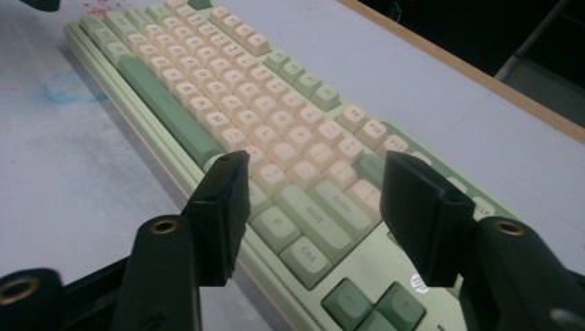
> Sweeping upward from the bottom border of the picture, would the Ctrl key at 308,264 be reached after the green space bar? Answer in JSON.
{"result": "no"}
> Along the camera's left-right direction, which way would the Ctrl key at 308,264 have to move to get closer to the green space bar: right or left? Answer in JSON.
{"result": "left"}
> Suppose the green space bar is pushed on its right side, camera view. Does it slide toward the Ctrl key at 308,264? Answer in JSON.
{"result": "no"}
